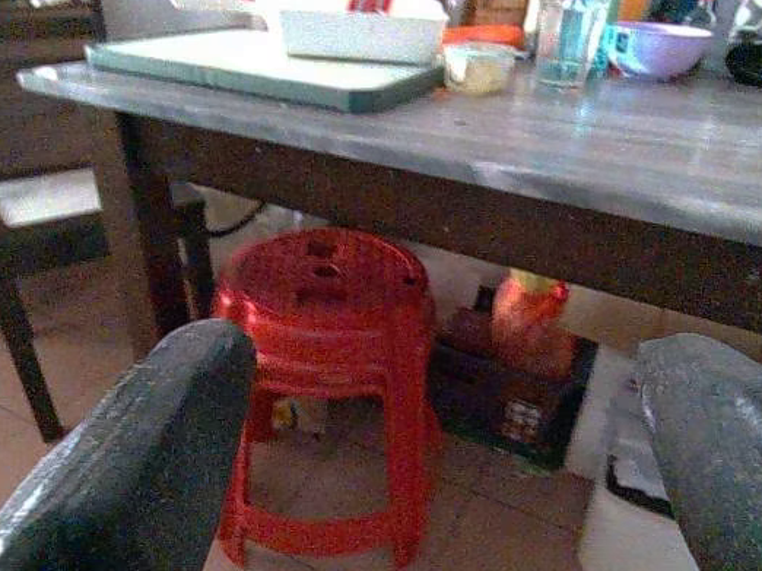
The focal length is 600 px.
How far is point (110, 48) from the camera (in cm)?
62.0
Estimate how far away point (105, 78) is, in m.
0.605
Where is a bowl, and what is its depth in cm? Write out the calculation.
Pixel: (644, 48)
Opposite edges: (608, 47), (703, 54)
Apparent size = sqrt((703 - 608)^2 + (54 - 47)^2) = 95 px
Physical size ≈ 11.2 cm
Depth = focal length * physical size / apparent size = 600 * 11.2 / 95 = 70.7 cm
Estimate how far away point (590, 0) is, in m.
0.616
